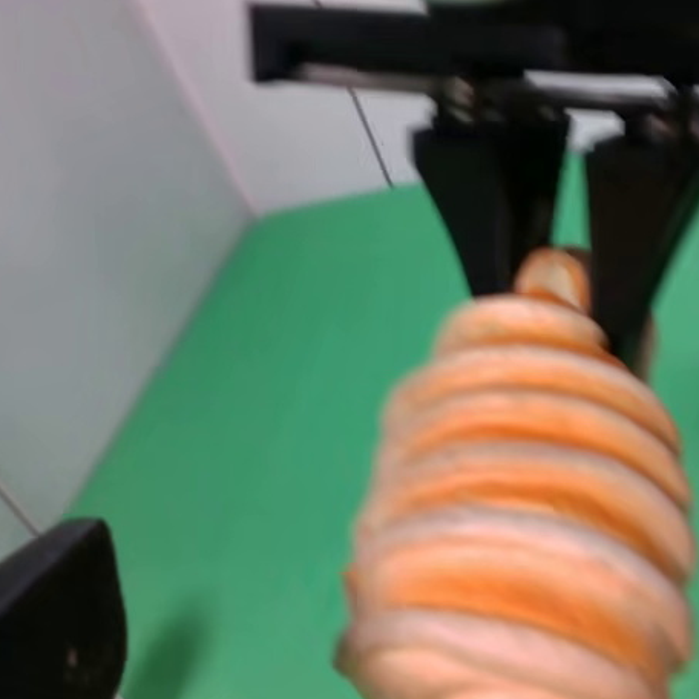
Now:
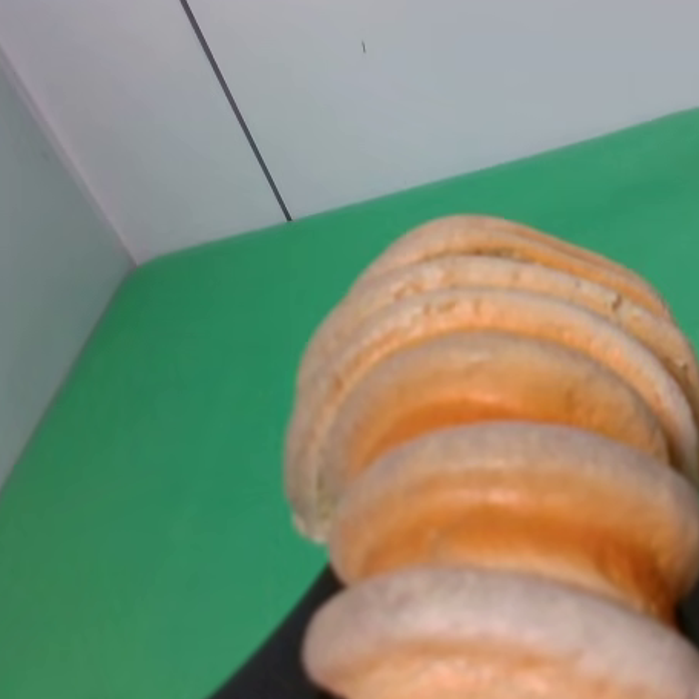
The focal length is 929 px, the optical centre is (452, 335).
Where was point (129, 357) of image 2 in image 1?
[242, 296]
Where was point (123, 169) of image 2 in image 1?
[250, 130]
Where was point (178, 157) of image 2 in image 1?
[298, 122]
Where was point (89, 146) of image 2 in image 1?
[223, 108]
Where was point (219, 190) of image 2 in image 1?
[331, 155]
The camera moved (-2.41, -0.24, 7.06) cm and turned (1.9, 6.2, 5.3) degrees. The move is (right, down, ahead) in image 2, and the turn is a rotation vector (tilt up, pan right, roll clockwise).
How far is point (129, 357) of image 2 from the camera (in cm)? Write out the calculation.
Same point in image 1: (242, 296)
Lens distortion: small
Corrected for the turn = (242, 296) rotated by (-1.9, -6.2, -5.3) degrees = (132, 351)
Shift in y = 351 − 357 = -6 px, too small to triangulate
Depth by eye ≈ 60.7 cm
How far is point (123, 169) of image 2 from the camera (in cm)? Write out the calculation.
Same point in image 1: (250, 130)
Lens distortion: small
Corrected for the turn = (250, 130) rotated by (-1.9, -6.2, -5.3) degrees = (126, 181)
Shift in y = 181 − 169 = 12 px
Pixels from centre = 181 − 335 = -154 px
Depth = (focal length × move down − pixels from centre × move ahead) / shift = (929 × (-0.24) − (-154) × 7.06) / 12 = (-222.96 − (-1087.24)) / 12 = 864.28 / 12 = 72.0 cm
